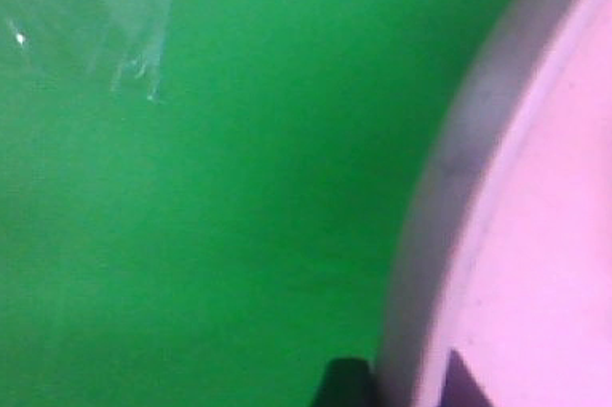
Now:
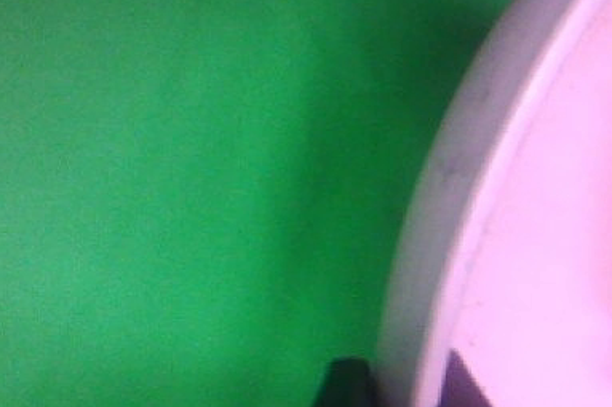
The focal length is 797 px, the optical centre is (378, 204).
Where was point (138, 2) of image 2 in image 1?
out of view
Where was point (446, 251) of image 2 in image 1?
moved
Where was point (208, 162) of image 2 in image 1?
out of view
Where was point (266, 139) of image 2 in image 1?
out of view
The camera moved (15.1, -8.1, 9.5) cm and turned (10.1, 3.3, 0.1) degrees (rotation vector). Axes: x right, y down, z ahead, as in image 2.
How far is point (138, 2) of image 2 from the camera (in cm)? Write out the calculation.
Same point in image 1: out of view, so can't triangulate
Depth by eye ≈ 19.0 cm
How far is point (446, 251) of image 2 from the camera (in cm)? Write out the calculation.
Same point in image 1: it moved, so can't triangulate
Depth by eye ≈ 9.1 cm
